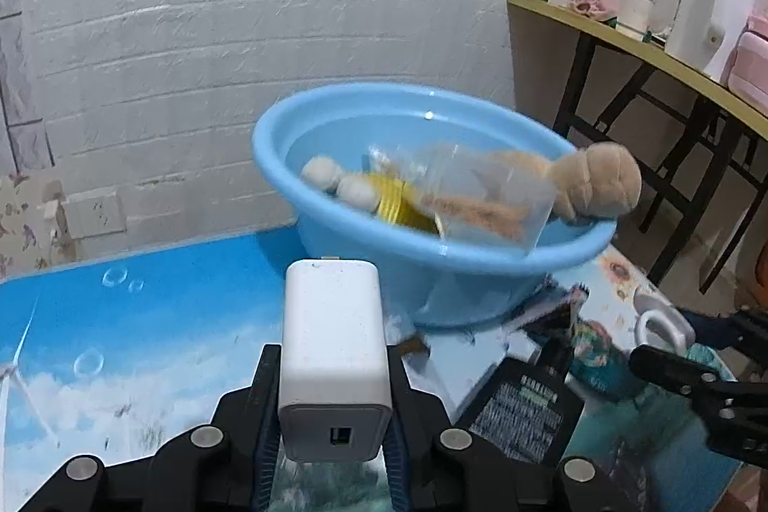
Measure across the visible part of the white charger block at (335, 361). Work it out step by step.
Actual size ≈ 2.5 cm
Edge pixels: (280, 361), (388, 361)
Size in the image = 388 − 280 = 108 px
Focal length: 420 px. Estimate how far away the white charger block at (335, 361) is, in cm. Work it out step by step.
Distance from the camera = focal length × actual size / size in the image = 420 × 2.5 / 108 = 9.7 cm
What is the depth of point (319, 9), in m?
0.61
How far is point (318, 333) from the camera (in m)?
0.10
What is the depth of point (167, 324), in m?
0.26
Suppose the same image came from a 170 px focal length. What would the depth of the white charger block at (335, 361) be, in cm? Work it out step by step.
Distance from the camera = focal length × actual size / size in the image = 170 × 2.5 / 108 = 3.9 cm
